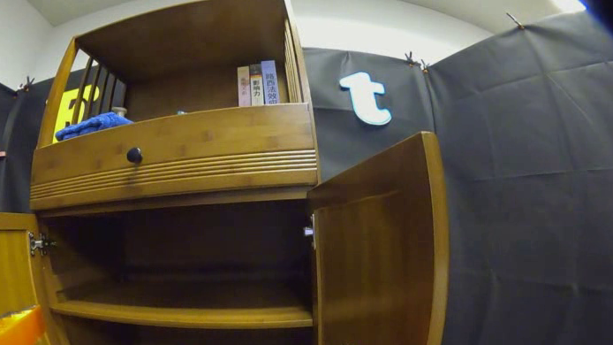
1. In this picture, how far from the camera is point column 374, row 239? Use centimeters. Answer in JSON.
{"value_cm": 21.5}
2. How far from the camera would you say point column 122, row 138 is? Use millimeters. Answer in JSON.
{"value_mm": 408}
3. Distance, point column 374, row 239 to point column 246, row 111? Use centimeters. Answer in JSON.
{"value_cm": 32.2}
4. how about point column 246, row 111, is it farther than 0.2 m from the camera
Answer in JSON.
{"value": true}
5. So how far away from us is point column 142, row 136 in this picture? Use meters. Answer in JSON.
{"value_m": 0.413}
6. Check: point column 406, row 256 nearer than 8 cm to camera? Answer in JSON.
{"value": false}
